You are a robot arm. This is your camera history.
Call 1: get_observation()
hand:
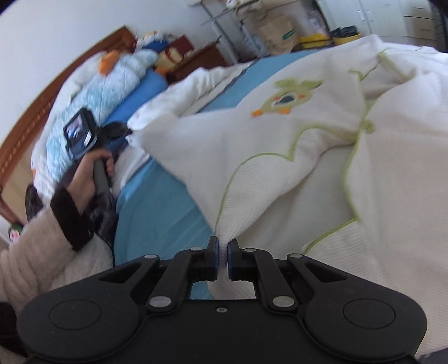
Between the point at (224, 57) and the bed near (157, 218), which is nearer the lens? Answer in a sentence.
Looking at the bed near (157, 218) and the point at (224, 57), what sits nearer the lens is the bed near (157, 218).

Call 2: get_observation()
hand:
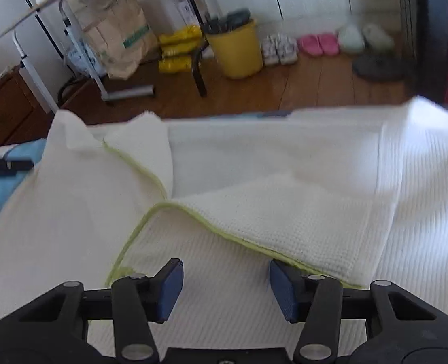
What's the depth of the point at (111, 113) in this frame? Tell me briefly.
The scene depth at the point at (111, 113) is 139.9 centimetres.

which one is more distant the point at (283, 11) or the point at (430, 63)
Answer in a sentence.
Of the point at (283, 11) and the point at (430, 63), the more distant from the viewpoint is the point at (283, 11).

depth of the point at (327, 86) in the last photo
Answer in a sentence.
From where the picture was taken, the point at (327, 86) in the last photo is about 104.1 centimetres away.

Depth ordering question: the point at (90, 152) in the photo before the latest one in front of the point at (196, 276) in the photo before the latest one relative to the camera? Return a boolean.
False

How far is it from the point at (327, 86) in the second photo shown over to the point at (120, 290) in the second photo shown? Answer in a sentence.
The segment joining the point at (327, 86) in the second photo shown and the point at (120, 290) in the second photo shown has a length of 111.3 centimetres.

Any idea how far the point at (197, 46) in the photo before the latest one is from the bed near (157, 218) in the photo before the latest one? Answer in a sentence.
The Euclidean distance from the point at (197, 46) in the photo before the latest one to the bed near (157, 218) in the photo before the latest one measures 177.0 centimetres.

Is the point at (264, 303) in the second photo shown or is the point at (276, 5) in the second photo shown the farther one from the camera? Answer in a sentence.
Ranking the point at (264, 303) in the second photo shown and the point at (276, 5) in the second photo shown by depth, the farther comes out as the point at (276, 5) in the second photo shown.

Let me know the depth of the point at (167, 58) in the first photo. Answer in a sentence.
The distance between the lens and the point at (167, 58) in the first photo is 116.1 centimetres.

